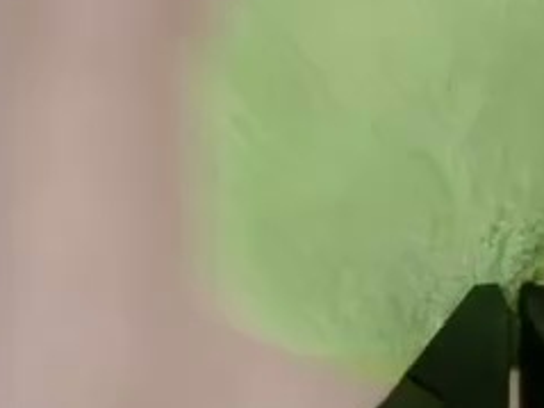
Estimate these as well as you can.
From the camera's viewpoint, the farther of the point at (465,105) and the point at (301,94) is the point at (301,94).
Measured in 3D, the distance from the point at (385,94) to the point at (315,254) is 0.038 m.
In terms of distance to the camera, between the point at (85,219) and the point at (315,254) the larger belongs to the point at (85,219).
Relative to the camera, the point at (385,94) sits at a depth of 0.155 m.
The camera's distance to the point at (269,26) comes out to 0.175 m.
